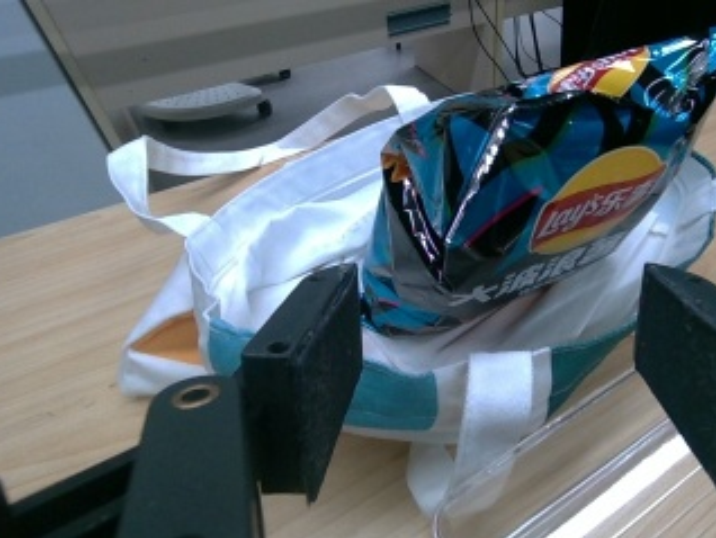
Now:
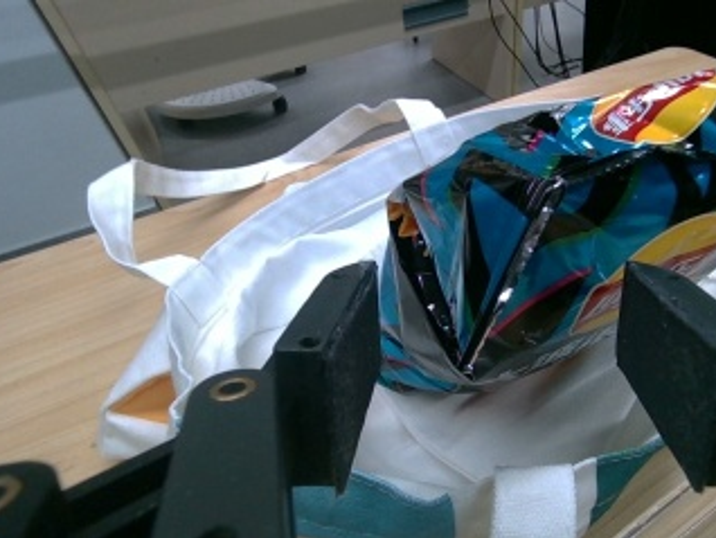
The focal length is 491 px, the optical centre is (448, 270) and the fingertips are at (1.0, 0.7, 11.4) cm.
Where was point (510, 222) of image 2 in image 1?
[478, 139]
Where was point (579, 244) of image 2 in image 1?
[532, 166]
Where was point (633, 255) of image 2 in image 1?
[573, 177]
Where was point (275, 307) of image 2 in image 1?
[277, 265]
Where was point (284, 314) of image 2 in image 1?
[284, 273]
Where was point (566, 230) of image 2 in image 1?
[521, 154]
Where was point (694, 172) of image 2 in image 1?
[619, 114]
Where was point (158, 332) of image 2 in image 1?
[174, 279]
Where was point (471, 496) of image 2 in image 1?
[451, 374]
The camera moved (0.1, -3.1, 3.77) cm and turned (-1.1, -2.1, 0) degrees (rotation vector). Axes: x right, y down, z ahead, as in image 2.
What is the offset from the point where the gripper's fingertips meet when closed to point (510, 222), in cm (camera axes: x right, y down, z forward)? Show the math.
Same point in image 1: (478, 139)
Lens distortion: small
Without the rotation = (478, 139) rotated by (1.1, 2.1, 0) degrees = (496, 128)
Disparity in y = 128 - 222 = -94 px
Pixels from centre = 128 - 270 = -142 px
Depth = (focal length × move down - pixels from centre × move ahead) / disparity = (491 × (-3.1) - (-142) × 3.77) / (-94) = (-1522.1 - (-535.34)) / (-94) = -986.76 / (-94) = 10.5 cm
Right of the camera = (x - centre x) × depth / focal length = (510 - 448) × 10.5 / 491 = 1.3 cm
Down from the camera = (y - centre y) × depth / focal length = (222 - 270) × 10.5 / 491 = -1.0 cm
From the fingertips = (right, down, depth) - fingertips = (1.3, -1.0, 10.5) - (1.0, 0.7, 11.4) = (0.3, -1.7, -0.9) cm
Between the fingers? no
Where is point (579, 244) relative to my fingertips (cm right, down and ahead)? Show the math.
Same point in image 1: (532, 166)
Lens distortion: small
Without the rotation = (532, 166) rotated by (1.1, 2.1, 0) degrees = (551, 155)
Disparity in y = 155 - 244 = -89 px
Pixels from centre = 155 - 270 = -115 px
Depth = (focal length × move down - pixels from centre × move ahead) / disparity = (491 × (-3.1) - (-115) × 3.77) / (-89) = (-1522.1 - (-433.55)) / (-89) = -1088.55 / (-89) = 12.2 cm
Right of the camera = (x - centre x) × depth / focal length = (579 - 448) × 12.2 / 491 = 3.3 cm
Down from the camera = (y - centre y) × depth / focal length = (244 - 270) × 12.2 / 491 = -0.6 cm
From the fingertips = (right, down, depth) - fingertips = (3.3, -0.6, 12.2) - (1.0, 0.7, 11.4) = (2.3, -1.3, 0.8) cm
Between the fingers? maybe
